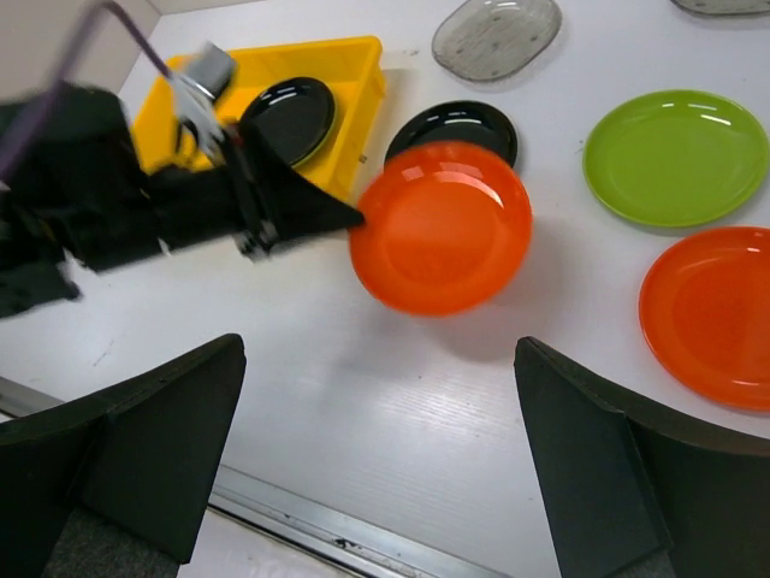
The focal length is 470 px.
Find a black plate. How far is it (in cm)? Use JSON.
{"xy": [477, 123], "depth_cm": 53.2}
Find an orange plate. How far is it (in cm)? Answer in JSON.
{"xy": [442, 241], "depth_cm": 38.6}
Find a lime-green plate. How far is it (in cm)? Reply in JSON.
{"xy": [677, 157], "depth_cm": 44.3}
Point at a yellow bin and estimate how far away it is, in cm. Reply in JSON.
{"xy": [345, 65], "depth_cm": 61.2}
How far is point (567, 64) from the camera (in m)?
0.531
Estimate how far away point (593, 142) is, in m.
0.472
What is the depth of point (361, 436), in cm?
45.2
